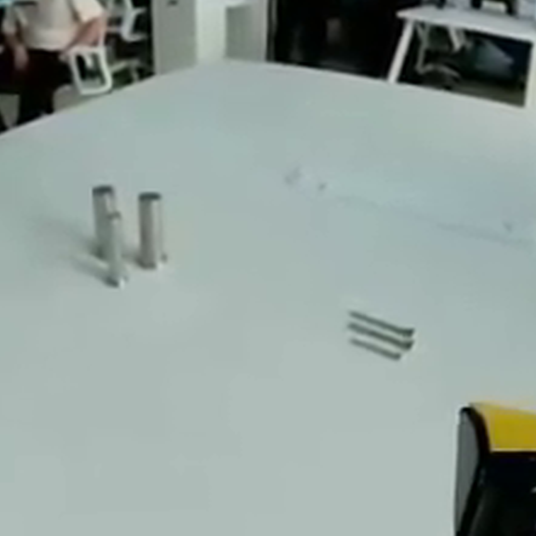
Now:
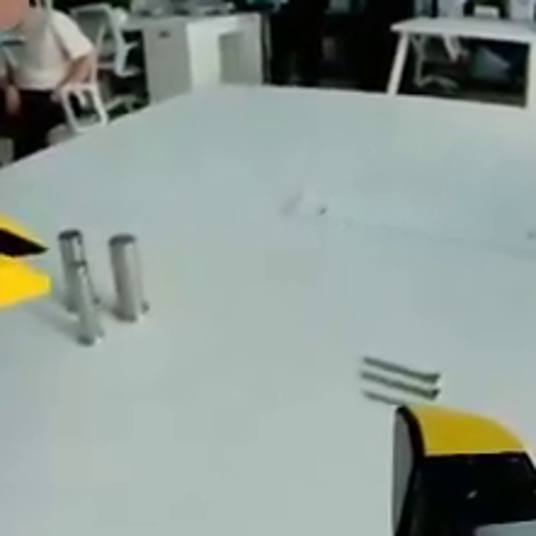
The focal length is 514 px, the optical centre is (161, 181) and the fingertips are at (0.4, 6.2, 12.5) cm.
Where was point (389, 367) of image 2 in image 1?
[371, 321]
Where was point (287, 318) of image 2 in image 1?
[287, 277]
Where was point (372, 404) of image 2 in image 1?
[357, 351]
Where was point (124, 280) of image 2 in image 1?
[149, 232]
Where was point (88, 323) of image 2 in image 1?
[116, 268]
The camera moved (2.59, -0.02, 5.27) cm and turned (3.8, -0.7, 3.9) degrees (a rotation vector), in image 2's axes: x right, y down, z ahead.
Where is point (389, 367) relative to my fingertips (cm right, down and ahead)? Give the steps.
Match in image 1: (371, 321)
Lens distortion: too large to triangulate
Depth by eye ≈ 29.4 cm
Right of the camera ≈ 14.7 cm
Down from the camera ≈ 12.0 cm
From the fingertips = (right, down, depth) - fingertips = (14.7, 12.0, 29.4) - (0.4, 6.2, 12.5) = (14.3, 5.8, 16.9) cm
Would the fingertips close on that exact spot? no
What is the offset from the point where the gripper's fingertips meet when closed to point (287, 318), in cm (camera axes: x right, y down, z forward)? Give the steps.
Match in image 1: (287, 277)
Lens distortion: small
With the camera's turn undone = (287, 277) rotated by (-3.8, 0.7, -3.9) degrees = (303, 304)
Parallax in x = 303 - 287 = 16 px
Pixels from centre = 303 - 161 = 142 px
Depth = (focal length · move right - pixels from centre · move ahead) / parallax = (514 · 2.59 - 142 · 5.27) / 16 = (1331.26 - 748.34) / 16 = 582.92 / 16 = 36.4 cm
Right of the camera ≈ 9.3 cm
Down from the camera ≈ 10.2 cm
From the fingertips = (right, down, depth) - fingertips = (9.3, 10.2, 36.4) - (0.4, 6.2, 12.5) = (8.9, 4.0, 23.9) cm
Would the fingertips close on that exact spot? no
